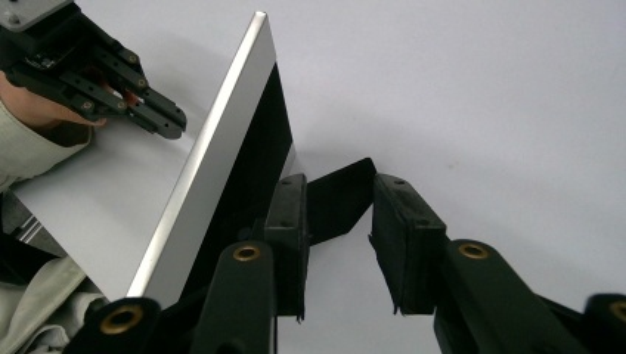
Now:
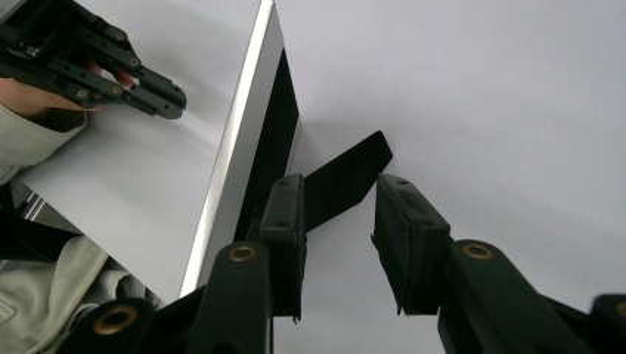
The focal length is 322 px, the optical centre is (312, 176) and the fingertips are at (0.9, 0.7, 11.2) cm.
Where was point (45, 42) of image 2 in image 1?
[61, 56]
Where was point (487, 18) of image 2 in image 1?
[480, 65]
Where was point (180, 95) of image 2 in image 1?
[181, 116]
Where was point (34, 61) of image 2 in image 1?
[48, 72]
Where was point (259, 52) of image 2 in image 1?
[247, 54]
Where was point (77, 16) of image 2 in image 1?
[96, 38]
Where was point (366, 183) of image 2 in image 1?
[355, 213]
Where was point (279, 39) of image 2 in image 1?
[271, 50]
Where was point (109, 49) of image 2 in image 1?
[121, 69]
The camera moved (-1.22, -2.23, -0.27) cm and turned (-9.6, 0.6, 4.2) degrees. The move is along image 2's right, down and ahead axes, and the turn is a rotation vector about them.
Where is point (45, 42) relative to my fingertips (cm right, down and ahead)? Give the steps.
In image 1: (61, 56)
Lens distortion: small
With the camera's turn undone = (61, 56) rotated by (9.6, -0.6, -4.2) degrees = (25, 10)
Disparity in y = 10 - 42 = -32 px
Pixels from centre = 10 - 176 = -166 px
Depth = (focal length · move down - pixels from centre · move ahead) / disparity = (322 · (-2.23) - (-166) · (-0.27)) / (-32) = (-718.06 - 44.82) / (-32) = -762.88 / (-32) = 23.8 cm
Right of the camera ≈ -20.0 cm
Down from the camera ≈ -10.1 cm
Offset = (right, down, depth) - fingertips = (-20.0, -10.1, 23.8) - (0.9, 0.7, 11.2) = (-20.9, -10.8, 12.6) cm
Is that point where the fingertips would close? no
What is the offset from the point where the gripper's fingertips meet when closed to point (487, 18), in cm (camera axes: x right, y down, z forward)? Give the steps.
In image 1: (480, 65)
Lens distortion: small
With the camera's turn undone = (480, 65) rotated by (9.6, -0.6, -4.2) degrees = (478, -12)
Disparity in y = -12 - 18 = -30 px
Pixels from centre = -12 - 176 = -188 px
Depth = (focal length · move down - pixels from centre · move ahead) / disparity = (322 · (-2.23) - (-188) · (-0.27)) / (-30) = (-718.06 - 50.76) / (-30) = -768.82 / (-30) = 25.6 cm
Right of the camera ≈ 14.1 cm
Down from the camera ≈ -12.8 cm
Offset = (right, down, depth) - fingertips = (14.1, -12.8, 25.6) - (0.9, 0.7, 11.2) = (13.2, -13.5, 14.4) cm
Is that point where the fingertips would close? no
